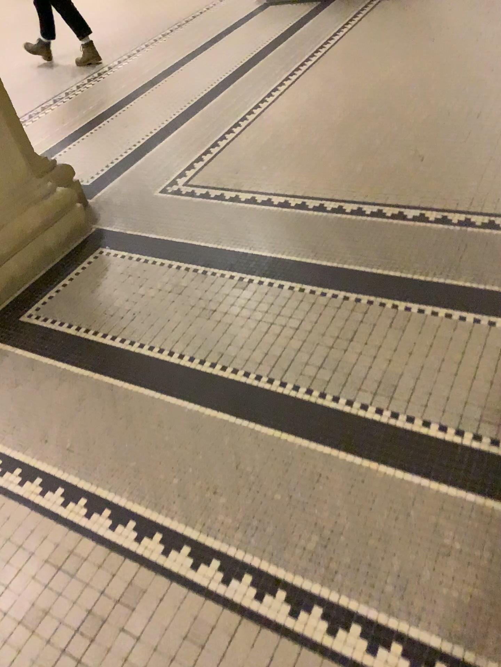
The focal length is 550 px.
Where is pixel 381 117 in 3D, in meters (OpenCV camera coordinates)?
(0.67, -1.07, 2.84)

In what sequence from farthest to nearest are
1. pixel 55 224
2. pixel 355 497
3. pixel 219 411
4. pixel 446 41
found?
1. pixel 446 41
2. pixel 55 224
3. pixel 219 411
4. pixel 355 497

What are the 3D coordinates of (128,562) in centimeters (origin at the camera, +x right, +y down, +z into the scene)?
(-28, 54, 126)

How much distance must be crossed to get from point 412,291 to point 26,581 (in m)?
1.35

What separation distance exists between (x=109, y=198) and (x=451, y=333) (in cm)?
178

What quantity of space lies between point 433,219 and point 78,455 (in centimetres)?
148

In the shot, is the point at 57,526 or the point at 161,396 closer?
the point at 57,526

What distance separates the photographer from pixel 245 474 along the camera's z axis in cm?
138

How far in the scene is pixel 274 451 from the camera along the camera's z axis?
141 cm

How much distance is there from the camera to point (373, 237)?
2.04 meters

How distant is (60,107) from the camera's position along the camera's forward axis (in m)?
3.96

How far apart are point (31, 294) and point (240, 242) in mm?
843

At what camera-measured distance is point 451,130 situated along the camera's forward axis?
258 cm

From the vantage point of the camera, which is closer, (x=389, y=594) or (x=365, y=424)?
(x=389, y=594)

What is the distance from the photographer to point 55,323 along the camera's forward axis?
6.53ft

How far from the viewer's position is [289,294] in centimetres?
188

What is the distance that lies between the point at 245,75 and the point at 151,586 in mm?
3353

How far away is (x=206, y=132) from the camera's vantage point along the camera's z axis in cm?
310

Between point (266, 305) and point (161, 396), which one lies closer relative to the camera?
point (161, 396)

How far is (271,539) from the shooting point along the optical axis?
1.24 metres

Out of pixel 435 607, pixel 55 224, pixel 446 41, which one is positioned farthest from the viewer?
pixel 446 41

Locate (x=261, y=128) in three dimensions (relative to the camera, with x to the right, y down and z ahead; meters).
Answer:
(0.06, -1.08, 3.00)

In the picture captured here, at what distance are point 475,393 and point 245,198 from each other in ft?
4.52
